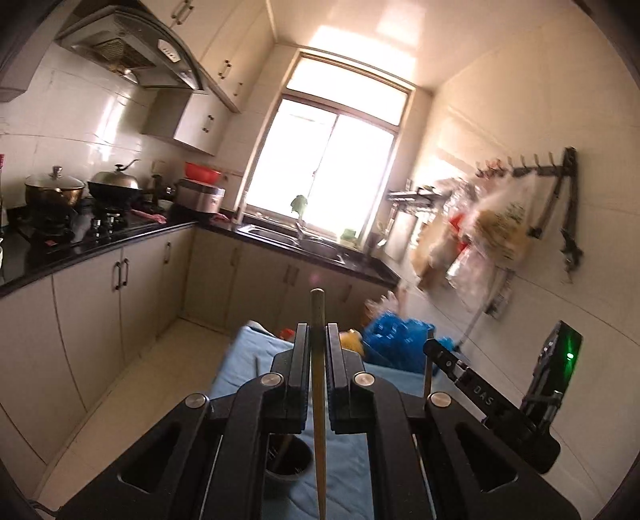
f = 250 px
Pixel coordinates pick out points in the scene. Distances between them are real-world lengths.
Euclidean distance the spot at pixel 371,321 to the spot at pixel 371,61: 226 centimetres
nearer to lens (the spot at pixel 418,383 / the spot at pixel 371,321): the spot at pixel 418,383
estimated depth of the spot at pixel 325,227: 221 centimetres
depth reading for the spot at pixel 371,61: 164 centimetres
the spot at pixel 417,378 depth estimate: 72 centimetres
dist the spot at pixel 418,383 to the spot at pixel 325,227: 171 centimetres
